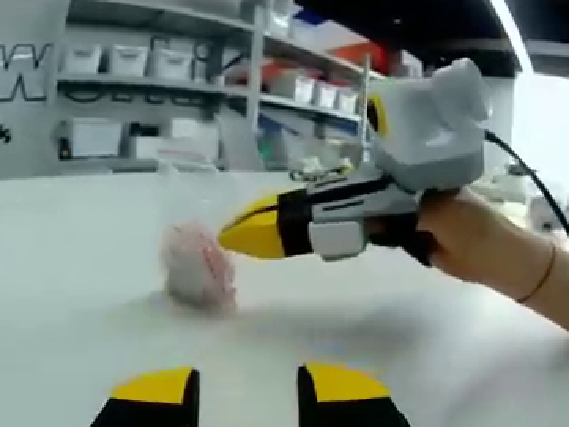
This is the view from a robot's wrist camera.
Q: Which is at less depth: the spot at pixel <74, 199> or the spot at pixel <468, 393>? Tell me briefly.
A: It looks like the spot at pixel <468, 393> is nearer.
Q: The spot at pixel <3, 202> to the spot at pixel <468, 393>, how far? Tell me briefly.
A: They're about 0.779 m apart.
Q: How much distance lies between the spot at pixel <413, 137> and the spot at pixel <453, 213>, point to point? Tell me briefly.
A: They're about 0.057 m apart.
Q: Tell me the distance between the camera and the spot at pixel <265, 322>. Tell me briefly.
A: Approximately 0.243 m.
